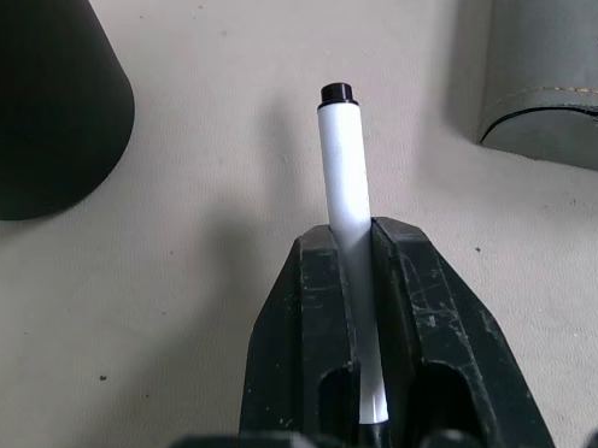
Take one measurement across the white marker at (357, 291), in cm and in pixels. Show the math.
Real size ~ 6.6 cm
Edge pixels: (335, 83), (371, 423)
Size in pixels = sqrt((371 - 335)**2 + (423 - 83)**2) = 342 px
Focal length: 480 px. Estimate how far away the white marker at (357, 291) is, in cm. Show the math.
Depth = focal length * real size / size in pixels = 480 * 6.6 / 342 = 9.3 cm
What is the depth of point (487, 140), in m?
0.13
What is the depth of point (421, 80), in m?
0.14
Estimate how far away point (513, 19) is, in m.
0.13
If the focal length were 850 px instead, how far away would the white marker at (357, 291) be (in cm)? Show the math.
Depth = focal length * real size / size in pixels = 850 * 6.6 / 342 = 16.4 cm
